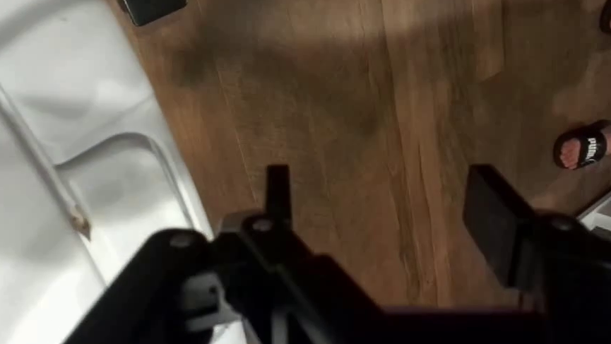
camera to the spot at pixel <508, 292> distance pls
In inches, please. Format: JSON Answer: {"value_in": 58.9}
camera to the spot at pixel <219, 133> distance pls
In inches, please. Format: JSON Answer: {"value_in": 33.4}
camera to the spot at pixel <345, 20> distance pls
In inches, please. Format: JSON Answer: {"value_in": 36.7}
